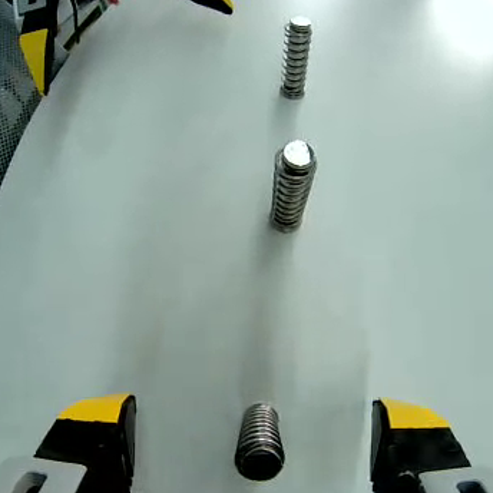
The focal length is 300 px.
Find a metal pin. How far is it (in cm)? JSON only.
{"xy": [295, 161], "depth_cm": 10.6}
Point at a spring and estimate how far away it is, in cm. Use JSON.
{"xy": [298, 25], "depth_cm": 12.8}
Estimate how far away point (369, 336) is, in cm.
14.4
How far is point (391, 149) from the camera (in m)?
0.175
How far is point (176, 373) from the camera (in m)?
0.141
